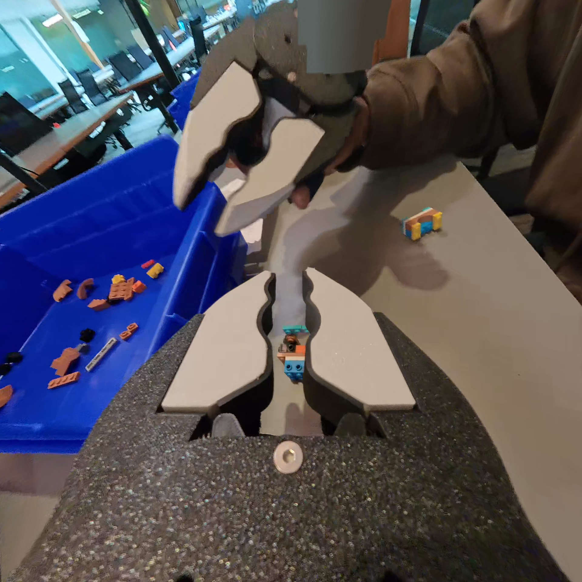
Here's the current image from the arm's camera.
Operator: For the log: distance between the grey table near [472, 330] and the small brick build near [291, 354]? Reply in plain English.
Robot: The distance separating the grey table near [472, 330] and the small brick build near [291, 354] is roughly 14.3 cm.
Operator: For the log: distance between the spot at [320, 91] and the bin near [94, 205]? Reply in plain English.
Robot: The distance separating the spot at [320, 91] and the bin near [94, 205] is roughly 23.6 cm.
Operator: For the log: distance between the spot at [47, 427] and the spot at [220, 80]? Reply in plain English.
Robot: The distance separating the spot at [47, 427] and the spot at [220, 80] is roughly 19.1 cm.
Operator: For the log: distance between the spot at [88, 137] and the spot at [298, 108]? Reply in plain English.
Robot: The distance separating the spot at [88, 137] and the spot at [298, 108] is roughly 260.5 cm.
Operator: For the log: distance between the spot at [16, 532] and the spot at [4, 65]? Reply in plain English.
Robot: The distance separating the spot at [16, 532] and the spot at [4, 65] is roughly 773.4 cm.
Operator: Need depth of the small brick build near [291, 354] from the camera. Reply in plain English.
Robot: From the lens, the small brick build near [291, 354] is about 20.0 cm away.
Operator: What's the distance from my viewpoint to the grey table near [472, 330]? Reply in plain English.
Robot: The grey table near [472, 330] is at a depth of 18.9 cm.
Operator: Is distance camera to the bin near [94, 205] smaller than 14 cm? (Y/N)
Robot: N.
